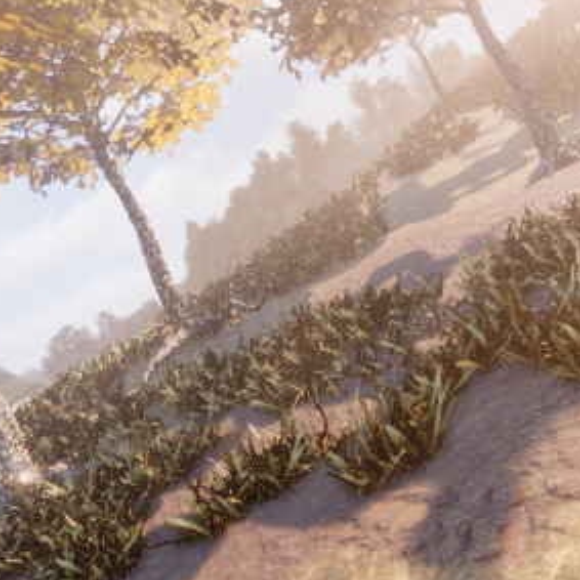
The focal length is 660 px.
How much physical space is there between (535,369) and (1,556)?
10.9 meters

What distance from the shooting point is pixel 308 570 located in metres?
8.15

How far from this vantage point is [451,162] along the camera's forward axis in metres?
31.4

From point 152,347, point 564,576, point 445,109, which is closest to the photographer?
point 564,576

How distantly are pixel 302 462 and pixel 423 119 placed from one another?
34.4 metres

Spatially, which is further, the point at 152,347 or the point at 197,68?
the point at 197,68

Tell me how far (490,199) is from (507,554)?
1783 centimetres

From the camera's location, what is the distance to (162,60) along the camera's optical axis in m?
23.5

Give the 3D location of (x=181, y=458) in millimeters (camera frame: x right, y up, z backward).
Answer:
(-2166, -3398, -13792)

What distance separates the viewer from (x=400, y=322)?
15218 mm

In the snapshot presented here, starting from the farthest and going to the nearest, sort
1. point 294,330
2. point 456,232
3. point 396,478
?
point 456,232 > point 294,330 > point 396,478

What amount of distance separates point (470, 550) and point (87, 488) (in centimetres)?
1009

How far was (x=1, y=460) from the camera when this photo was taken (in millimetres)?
15871

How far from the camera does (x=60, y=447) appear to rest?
18.2 meters

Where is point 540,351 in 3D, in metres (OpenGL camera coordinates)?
(3.66, -0.87, -9.38)

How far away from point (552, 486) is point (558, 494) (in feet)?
0.56

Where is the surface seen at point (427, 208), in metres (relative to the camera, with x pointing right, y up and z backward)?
(5.72, 3.42, -26.48)

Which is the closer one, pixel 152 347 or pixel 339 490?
pixel 339 490

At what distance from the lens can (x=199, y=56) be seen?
27951 millimetres

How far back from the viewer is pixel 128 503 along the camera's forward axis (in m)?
13.7

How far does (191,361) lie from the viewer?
2278cm

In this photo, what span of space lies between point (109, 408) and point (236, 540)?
438 inches

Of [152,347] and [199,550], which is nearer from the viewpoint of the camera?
[199,550]
